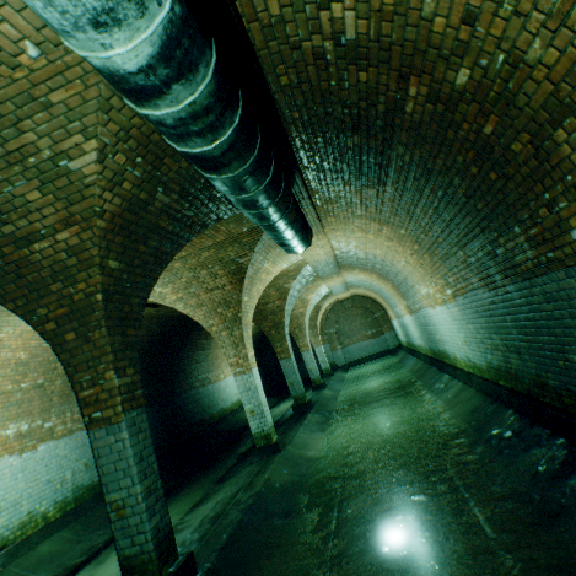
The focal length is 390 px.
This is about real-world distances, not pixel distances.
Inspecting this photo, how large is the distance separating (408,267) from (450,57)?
774cm

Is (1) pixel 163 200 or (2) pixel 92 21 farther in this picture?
(1) pixel 163 200

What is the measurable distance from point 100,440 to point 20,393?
591 centimetres

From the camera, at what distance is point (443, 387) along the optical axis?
1050cm

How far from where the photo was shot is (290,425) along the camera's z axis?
11.7 meters

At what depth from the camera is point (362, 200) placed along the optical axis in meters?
7.09

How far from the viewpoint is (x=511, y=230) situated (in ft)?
13.6

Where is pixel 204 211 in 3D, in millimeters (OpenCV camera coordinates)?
(-1198, -1099, 5518)

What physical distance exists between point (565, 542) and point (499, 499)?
1.10 m

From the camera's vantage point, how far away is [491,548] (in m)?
4.00

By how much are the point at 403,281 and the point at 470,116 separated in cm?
954

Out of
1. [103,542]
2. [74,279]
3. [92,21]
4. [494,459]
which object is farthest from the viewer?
[103,542]

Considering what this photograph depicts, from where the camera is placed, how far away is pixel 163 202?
4615 millimetres

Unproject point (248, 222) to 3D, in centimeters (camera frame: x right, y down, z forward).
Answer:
(-73, -122, 717)

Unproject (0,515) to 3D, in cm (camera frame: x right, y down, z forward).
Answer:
(-556, 436, 766)

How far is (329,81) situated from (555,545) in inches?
179

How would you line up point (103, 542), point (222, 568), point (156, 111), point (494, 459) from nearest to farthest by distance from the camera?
point (156, 111) < point (222, 568) < point (494, 459) < point (103, 542)

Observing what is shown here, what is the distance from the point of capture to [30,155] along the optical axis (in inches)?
129

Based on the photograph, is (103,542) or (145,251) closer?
(145,251)

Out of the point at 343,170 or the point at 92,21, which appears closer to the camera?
the point at 92,21

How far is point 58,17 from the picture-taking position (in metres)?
1.51

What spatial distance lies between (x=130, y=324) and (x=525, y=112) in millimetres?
4446

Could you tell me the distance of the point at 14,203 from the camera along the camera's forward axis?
11.8 feet
